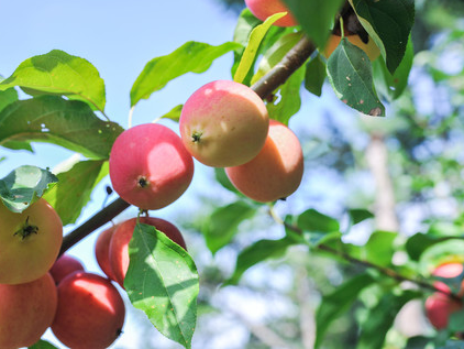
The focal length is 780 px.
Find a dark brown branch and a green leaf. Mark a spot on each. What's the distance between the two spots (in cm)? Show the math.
Dark brown branch: at (92, 224), depth ≈ 39.0 cm
Green leaf: at (56, 126), depth ≈ 39.8 cm
Offset in the image plane ≈ 5.3 cm
Depth offset = 39.8 - 39.0 = 0.8 cm
Total distance = √(offset in the image plane² + depth offset²) = √(5.3² + 0.8²) = 5.4 cm
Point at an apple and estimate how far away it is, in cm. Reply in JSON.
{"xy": [12, 240], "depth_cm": 34.9}
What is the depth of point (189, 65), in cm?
41.7
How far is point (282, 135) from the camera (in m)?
0.38
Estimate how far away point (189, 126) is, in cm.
35.7
